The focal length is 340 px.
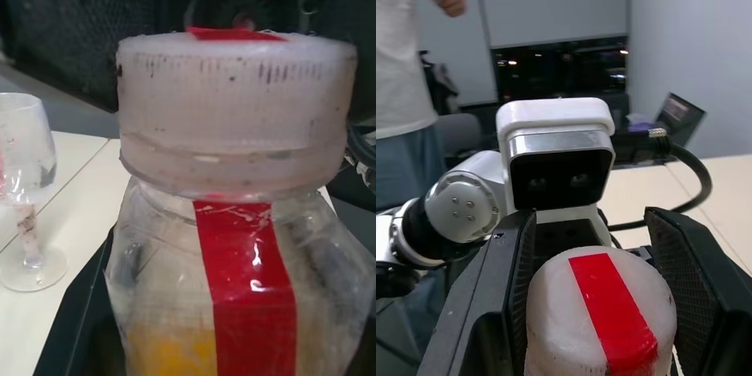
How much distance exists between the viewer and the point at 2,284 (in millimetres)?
319

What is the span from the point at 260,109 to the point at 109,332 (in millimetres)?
46

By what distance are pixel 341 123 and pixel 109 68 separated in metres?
0.043

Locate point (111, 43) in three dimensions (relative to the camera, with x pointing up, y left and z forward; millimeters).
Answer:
(26, 14, 59)

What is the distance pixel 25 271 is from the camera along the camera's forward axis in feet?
1.091

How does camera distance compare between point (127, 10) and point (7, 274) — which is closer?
point (127, 10)

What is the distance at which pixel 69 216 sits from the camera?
1.378 feet

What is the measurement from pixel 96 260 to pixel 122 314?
0.052 ft

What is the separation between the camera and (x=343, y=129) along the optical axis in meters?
0.064

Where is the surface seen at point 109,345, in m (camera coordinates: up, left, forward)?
(-0.028, 0.014, 0.060)

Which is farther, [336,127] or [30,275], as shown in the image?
[30,275]

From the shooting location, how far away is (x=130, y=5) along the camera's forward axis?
6.4 cm

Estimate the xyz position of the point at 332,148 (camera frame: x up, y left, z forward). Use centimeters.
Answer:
(0.7, -2.7, 6.3)

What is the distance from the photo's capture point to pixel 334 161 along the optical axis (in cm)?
6.4

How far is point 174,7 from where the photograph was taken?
7.3cm

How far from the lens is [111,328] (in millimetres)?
60

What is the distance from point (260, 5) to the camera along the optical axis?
7.5cm
